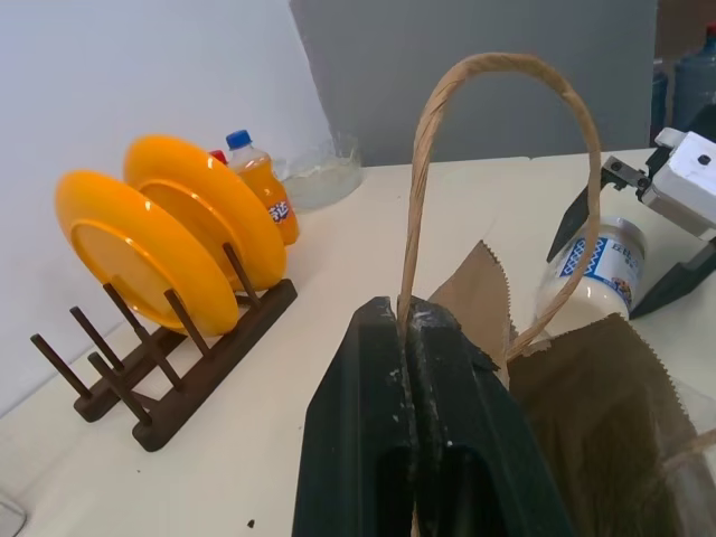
Between pixel column 653, row 303 and pixel column 199, row 237, the lens is nearest to pixel column 653, row 303.
From the viewpoint of this photo, pixel column 328, row 406 is 2.5 in away.
Pixel column 682, row 217 has a depth from the camera of 9.0 in.
Pixel column 703, row 313 appears at a camera distance of 12.1 in.
